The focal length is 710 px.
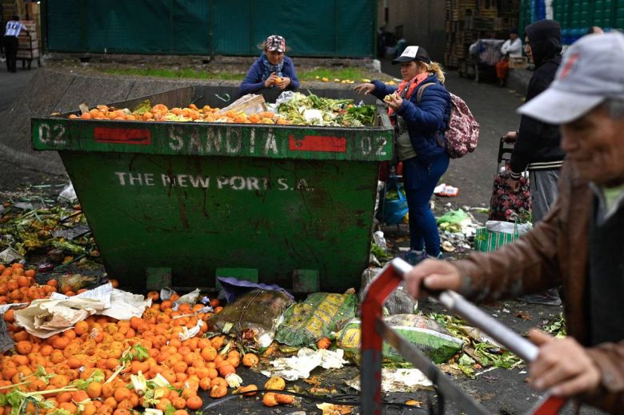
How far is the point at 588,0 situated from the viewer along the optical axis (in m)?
16.2

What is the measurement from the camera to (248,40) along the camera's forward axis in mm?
13695

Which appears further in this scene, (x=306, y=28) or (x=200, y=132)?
(x=306, y=28)

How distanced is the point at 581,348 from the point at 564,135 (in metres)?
0.54

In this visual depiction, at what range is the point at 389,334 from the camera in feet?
7.39

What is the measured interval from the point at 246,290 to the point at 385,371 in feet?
4.48

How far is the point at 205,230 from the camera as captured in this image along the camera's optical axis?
523cm

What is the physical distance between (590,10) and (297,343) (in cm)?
1405

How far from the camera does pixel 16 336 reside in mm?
4625

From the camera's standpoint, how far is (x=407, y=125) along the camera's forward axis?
596 centimetres

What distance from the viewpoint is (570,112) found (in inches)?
66.5

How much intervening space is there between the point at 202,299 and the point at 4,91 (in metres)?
16.4

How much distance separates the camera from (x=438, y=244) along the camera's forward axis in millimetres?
6309

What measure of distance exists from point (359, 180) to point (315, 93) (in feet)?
10.1

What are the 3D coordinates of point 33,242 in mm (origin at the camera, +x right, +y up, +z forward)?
(-2718, -343, 6895)

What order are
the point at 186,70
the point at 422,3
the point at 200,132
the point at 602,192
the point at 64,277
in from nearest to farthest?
the point at 602,192
the point at 200,132
the point at 64,277
the point at 186,70
the point at 422,3

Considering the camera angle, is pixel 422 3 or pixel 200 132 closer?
pixel 200 132

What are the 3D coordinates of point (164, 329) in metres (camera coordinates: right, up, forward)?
(-1.01, -0.84, 4.85)

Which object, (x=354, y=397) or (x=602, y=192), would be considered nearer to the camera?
(x=602, y=192)

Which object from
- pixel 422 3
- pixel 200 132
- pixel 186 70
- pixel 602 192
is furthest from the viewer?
pixel 422 3

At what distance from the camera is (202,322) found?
16.4 ft

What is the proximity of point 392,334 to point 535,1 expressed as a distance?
63.0 ft

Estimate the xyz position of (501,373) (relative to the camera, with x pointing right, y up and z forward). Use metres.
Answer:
(1.23, -1.08, 4.59)
